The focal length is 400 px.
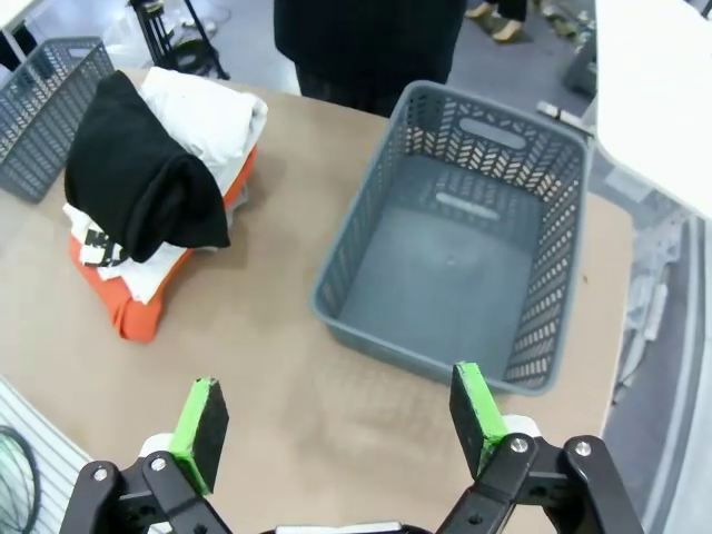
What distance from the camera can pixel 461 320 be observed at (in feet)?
1.48

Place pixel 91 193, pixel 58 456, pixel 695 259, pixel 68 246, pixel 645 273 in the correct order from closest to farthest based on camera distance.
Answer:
pixel 91 193, pixel 58 456, pixel 68 246, pixel 645 273, pixel 695 259

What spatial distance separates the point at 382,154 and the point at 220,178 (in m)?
0.17

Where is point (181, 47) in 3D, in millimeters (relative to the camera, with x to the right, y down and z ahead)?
(-1001, -1329, 1923)

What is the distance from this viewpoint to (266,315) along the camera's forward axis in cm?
46.1

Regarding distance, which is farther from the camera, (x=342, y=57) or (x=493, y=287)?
(x=342, y=57)

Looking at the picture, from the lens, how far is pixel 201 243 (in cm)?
39.5

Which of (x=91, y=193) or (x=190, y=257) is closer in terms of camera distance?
(x=91, y=193)

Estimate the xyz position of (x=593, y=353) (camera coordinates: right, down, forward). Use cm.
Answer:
(29.2, 9.3, 43.4)

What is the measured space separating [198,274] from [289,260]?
0.12 m

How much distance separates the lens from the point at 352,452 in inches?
15.94

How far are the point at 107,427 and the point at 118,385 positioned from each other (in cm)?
5.7

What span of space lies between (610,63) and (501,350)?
27.20 inches

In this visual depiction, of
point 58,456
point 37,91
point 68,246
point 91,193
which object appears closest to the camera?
point 91,193

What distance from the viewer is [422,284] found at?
0.47 meters

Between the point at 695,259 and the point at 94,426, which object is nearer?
the point at 94,426

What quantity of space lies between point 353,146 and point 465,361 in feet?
1.06

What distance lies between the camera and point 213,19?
6.753ft

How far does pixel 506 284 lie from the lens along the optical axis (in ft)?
1.53

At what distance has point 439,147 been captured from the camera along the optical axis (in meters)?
0.51

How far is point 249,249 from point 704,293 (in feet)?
6.36

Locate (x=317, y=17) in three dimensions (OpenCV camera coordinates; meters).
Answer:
(-0.063, -0.433, 0.576)

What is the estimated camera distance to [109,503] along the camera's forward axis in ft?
0.24
